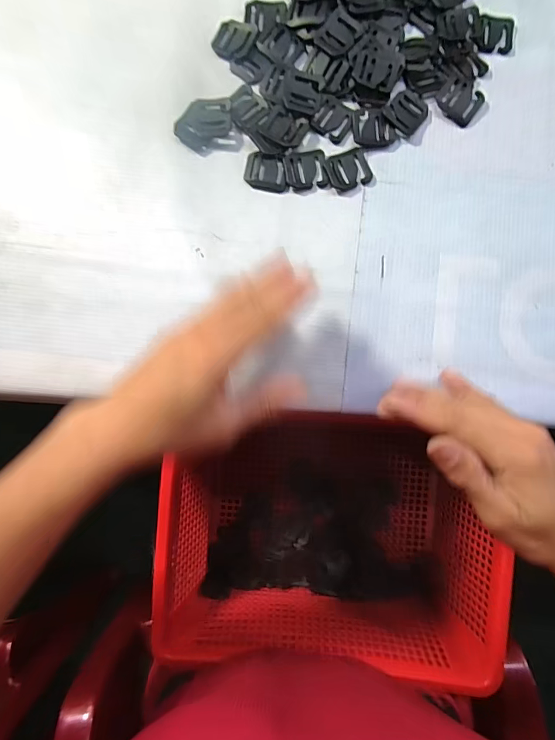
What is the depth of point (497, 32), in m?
0.327
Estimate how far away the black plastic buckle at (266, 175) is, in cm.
31.7
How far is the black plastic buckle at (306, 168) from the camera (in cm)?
31.6
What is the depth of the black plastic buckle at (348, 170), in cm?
31.7
